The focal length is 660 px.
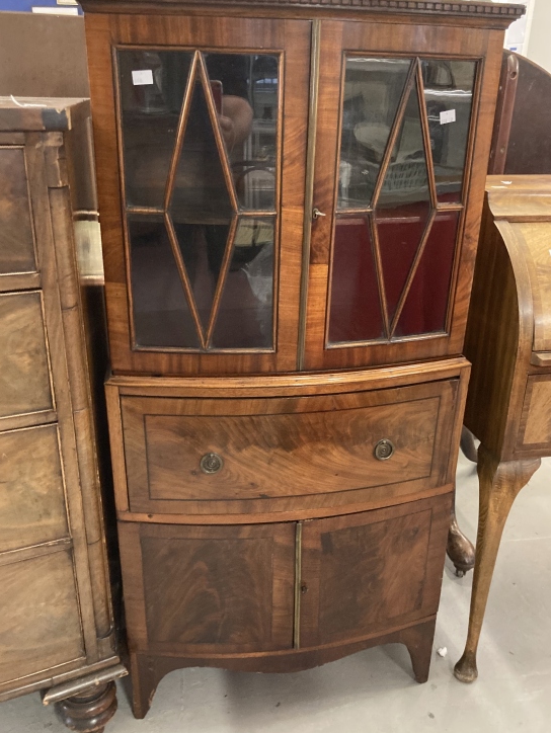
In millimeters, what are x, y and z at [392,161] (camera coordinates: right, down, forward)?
(200, -350, 1123)

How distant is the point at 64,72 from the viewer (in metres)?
1.58

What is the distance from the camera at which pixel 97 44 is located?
985 millimetres

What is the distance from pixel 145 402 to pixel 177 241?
0.29m

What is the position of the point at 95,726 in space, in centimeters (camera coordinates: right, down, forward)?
(-38, 75, 136)

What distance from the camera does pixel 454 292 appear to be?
1248mm

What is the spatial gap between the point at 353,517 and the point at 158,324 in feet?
1.80

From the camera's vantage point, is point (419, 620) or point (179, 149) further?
point (419, 620)

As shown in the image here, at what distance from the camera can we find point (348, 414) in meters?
1.24

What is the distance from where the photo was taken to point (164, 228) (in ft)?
3.60

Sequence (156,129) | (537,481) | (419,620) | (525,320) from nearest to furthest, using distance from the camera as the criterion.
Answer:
(156,129) < (525,320) < (419,620) < (537,481)

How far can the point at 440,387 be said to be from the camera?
1.29m

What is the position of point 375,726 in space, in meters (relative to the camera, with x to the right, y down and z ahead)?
(0.22, 0.79, 1.44)

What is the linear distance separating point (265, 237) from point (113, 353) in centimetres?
34

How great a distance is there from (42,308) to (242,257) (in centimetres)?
34

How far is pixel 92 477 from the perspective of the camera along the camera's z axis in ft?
3.92

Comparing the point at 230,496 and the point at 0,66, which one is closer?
the point at 230,496

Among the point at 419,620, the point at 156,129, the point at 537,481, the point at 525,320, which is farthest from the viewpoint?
the point at 537,481

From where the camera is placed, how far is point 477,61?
1.11 m

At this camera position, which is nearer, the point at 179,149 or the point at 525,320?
the point at 179,149

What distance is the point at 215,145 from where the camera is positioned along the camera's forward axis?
1.05m

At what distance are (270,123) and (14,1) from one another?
191 centimetres

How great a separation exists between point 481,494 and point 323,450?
0.42 metres
